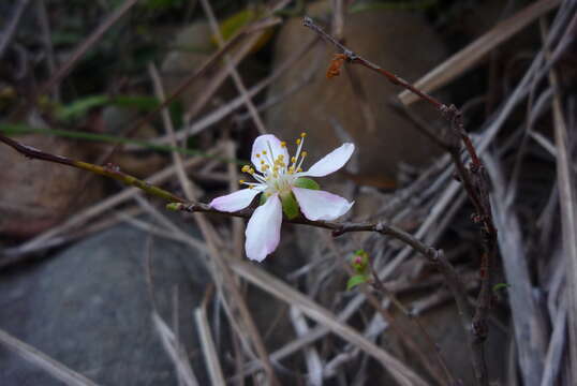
distance from camera to the flower center at <277, 168>	0.123 meters
sensor-to-pink petal at <264, 229> distance	0.105 meters
the white flower at <283, 191> camera range	0.113 meters
the surface at <576, 293> camera depth	0.126 meters
camera-nearest of the surface at <430, 229> and the surface at <546, 316>	the surface at <546, 316>
Euclidean the surface at <430, 229>–the flower center at <277, 168>	0.059 meters
the white flower at <283, 191> to the pink petal at <264, 229> straight line	0.010 meters
